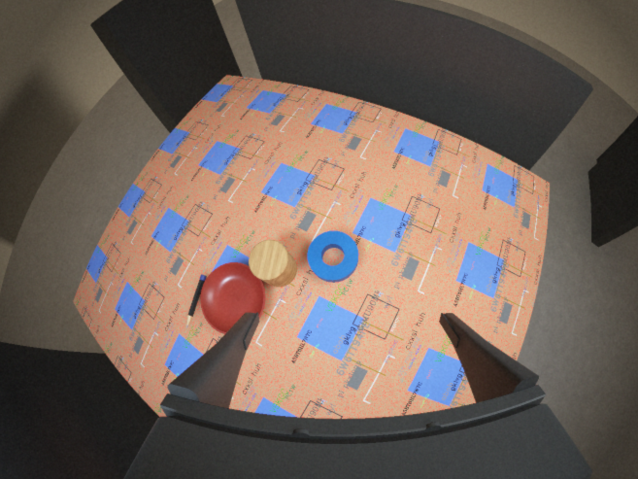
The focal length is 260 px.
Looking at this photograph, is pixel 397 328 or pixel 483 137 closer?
pixel 397 328

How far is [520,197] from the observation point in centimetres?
36.2

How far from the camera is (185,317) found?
0.370 m

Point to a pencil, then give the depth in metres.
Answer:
(195, 298), 0.369 metres

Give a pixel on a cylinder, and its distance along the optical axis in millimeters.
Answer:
(273, 263), 320 millimeters

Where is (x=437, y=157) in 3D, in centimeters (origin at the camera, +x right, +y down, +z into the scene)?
(21.0, -14.6, 40.9)

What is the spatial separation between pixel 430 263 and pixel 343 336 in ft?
0.535

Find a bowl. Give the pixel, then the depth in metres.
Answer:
(231, 295), 0.369 metres

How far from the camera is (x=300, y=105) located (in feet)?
1.621

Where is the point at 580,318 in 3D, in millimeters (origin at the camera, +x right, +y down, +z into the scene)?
(1573, 491, 925)

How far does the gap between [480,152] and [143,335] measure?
0.711 meters

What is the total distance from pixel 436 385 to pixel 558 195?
1808 millimetres

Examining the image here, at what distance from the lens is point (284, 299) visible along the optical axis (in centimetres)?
36.2

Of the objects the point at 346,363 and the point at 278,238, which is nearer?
the point at 346,363

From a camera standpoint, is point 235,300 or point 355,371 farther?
point 235,300

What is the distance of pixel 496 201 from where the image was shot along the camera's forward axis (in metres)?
0.367

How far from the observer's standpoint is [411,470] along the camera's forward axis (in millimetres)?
37

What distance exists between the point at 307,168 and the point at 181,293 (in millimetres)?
305

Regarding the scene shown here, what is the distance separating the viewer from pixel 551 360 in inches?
35.27

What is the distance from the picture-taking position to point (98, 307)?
0.399m
